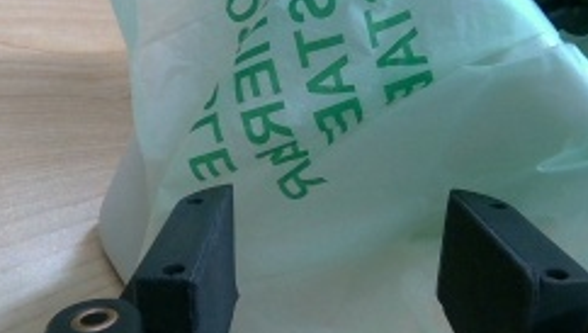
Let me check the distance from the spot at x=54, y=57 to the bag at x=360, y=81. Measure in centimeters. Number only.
19.9
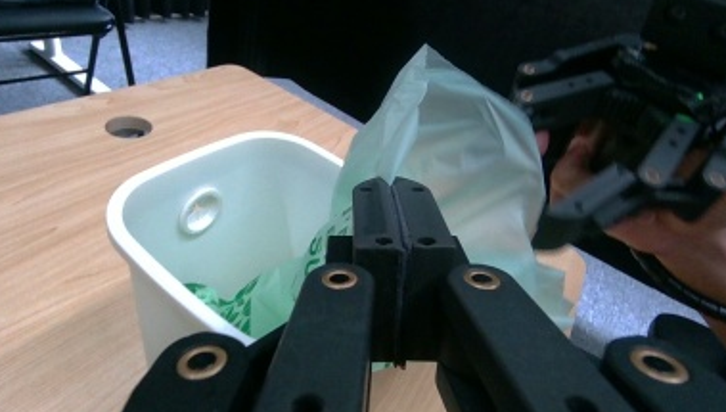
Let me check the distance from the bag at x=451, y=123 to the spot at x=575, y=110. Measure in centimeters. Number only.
9.7
